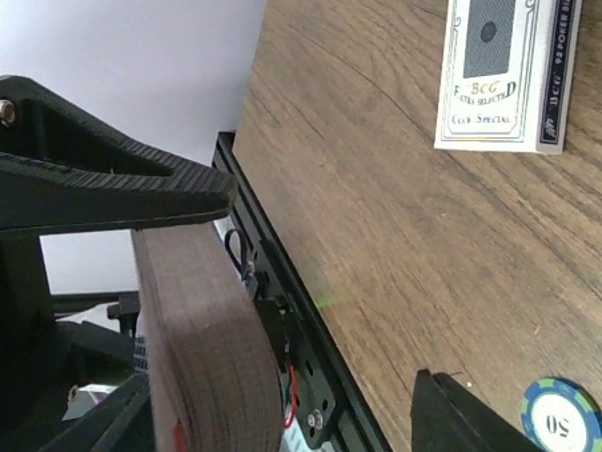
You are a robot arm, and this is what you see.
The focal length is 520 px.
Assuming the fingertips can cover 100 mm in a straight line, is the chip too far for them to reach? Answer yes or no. Yes.
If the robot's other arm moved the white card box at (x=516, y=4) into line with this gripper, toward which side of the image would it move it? Left.
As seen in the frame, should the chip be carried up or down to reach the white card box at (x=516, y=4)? Up.
